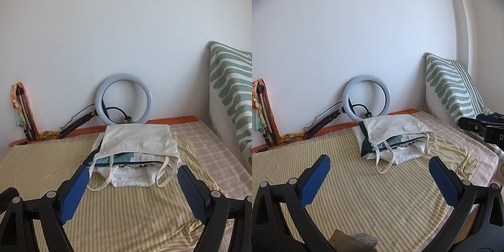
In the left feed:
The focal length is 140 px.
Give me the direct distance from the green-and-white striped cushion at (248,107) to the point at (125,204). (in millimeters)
569 mm
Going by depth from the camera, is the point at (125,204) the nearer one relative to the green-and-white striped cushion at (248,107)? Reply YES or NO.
YES
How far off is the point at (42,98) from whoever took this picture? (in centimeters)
57.8 cm
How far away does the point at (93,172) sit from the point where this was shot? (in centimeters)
41.3 cm
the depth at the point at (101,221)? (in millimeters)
267 mm
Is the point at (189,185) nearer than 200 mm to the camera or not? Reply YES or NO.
YES
